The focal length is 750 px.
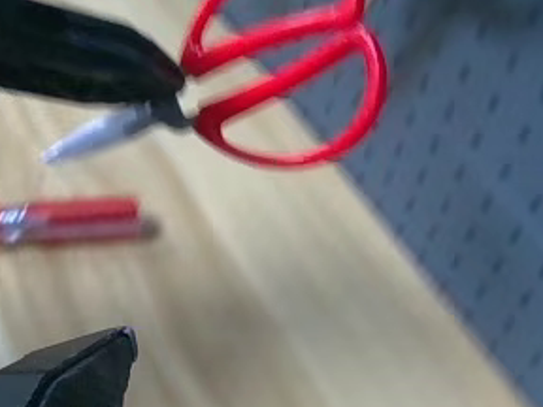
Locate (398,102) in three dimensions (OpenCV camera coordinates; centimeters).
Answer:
(7.4, -5.7, 43.1)

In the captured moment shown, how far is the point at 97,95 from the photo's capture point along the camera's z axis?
293 mm

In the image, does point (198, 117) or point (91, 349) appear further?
point (198, 117)

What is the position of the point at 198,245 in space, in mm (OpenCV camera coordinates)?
(-42, 26, 443)

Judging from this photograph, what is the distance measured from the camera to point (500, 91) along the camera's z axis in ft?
1.161

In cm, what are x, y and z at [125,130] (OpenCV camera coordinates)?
(-6.1, -3.0, 32.3)

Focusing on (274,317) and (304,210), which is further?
(304,210)

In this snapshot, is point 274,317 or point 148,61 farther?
point 274,317

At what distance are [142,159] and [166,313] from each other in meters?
0.125

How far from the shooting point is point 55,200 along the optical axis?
0.428 meters

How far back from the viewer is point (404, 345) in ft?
1.349

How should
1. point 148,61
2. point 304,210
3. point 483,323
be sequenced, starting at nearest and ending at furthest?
1. point 148,61
2. point 483,323
3. point 304,210

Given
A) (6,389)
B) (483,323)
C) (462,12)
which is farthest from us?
(483,323)

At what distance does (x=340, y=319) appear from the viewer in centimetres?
41.8

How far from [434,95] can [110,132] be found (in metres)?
0.174

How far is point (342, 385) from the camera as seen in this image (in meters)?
0.387

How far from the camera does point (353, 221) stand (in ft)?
1.560

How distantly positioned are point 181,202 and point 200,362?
11.8 centimetres

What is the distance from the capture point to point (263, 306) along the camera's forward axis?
41.7 cm

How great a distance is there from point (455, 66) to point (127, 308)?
0.698 feet

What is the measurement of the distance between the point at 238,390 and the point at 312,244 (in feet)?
0.379

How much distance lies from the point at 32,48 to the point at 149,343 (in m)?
0.175

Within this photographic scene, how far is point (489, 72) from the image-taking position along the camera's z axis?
357mm
